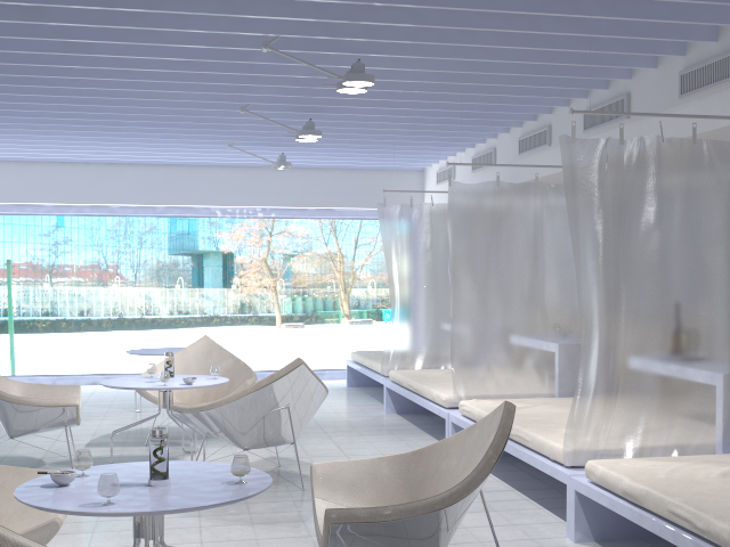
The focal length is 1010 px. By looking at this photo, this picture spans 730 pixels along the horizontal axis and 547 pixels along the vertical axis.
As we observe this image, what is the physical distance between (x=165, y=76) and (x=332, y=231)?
23.1 feet

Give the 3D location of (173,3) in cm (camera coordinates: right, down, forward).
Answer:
(-89, -125, 482)

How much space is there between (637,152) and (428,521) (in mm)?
2196

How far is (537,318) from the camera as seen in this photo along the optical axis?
22.6 feet

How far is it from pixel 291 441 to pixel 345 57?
230cm

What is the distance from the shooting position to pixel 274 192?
38.0 ft

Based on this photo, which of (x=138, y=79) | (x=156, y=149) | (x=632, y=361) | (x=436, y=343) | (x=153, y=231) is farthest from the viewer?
(x=153, y=231)

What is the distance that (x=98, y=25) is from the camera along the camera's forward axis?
5.11m

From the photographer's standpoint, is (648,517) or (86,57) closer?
(648,517)

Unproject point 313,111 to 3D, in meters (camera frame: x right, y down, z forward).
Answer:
(-0.39, -1.23, 7.75)

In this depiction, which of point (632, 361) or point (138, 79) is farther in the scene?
point (138, 79)

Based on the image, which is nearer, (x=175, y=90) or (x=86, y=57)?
(x=86, y=57)

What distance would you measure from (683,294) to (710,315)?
0.17 metres

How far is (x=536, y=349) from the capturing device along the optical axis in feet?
22.6

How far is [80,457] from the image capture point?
3.46 metres

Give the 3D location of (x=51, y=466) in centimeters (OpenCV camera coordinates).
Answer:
(-200, 124, 652)

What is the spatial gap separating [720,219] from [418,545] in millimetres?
2304

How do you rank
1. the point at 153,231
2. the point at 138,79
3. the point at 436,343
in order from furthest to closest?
the point at 153,231, the point at 436,343, the point at 138,79

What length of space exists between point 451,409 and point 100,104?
3355mm

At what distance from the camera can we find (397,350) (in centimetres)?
894

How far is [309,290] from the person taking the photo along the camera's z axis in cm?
1344

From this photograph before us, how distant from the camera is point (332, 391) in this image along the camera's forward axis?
10.7 m

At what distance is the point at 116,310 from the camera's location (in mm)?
13007
